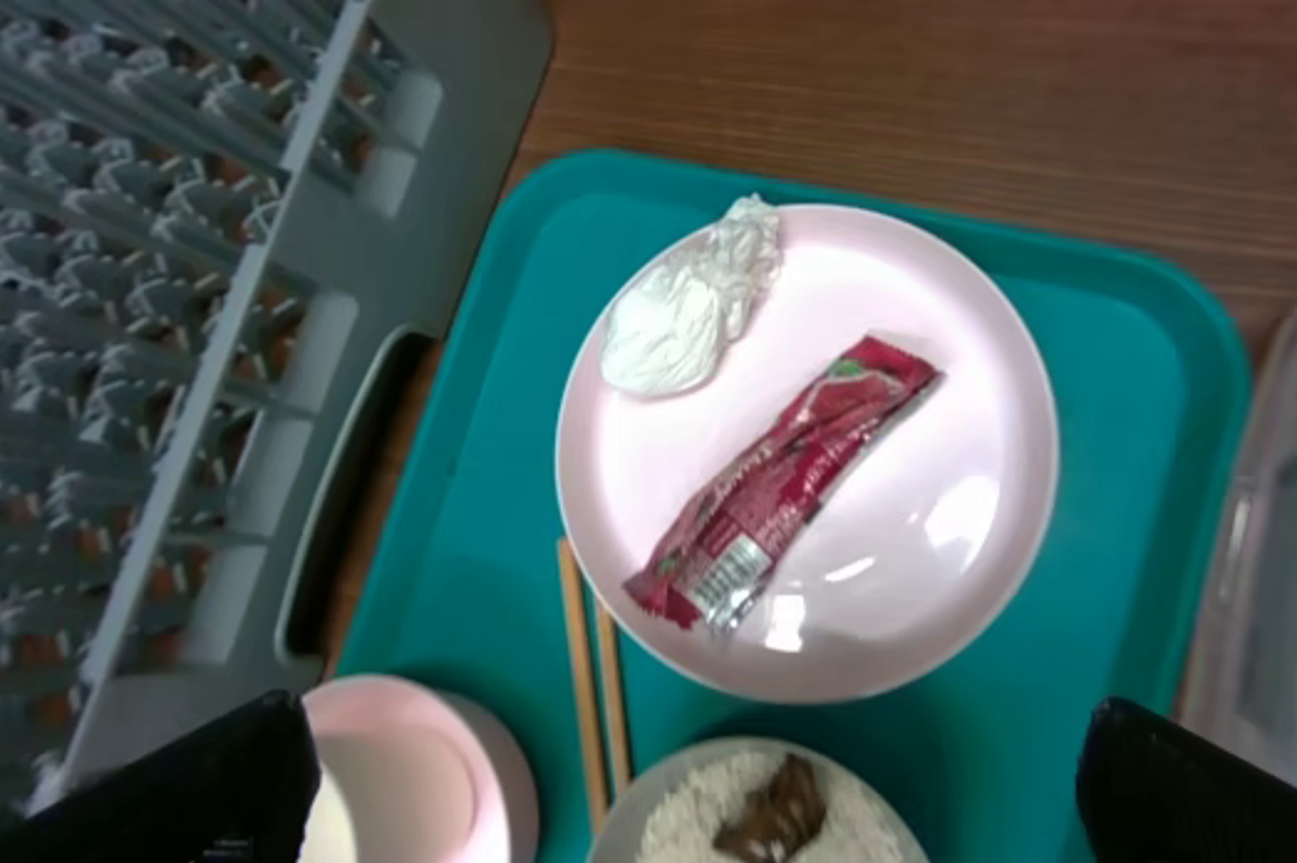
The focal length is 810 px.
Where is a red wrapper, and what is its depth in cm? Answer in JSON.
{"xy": [779, 487], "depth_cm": 29.6}
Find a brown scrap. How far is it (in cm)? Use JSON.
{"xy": [770, 807], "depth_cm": 26.9}
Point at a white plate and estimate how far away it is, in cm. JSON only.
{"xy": [948, 534], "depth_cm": 28.7}
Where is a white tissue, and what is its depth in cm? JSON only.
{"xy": [690, 308], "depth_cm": 30.0}
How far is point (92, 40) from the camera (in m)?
0.401
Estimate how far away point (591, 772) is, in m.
0.318
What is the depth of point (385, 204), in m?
0.324
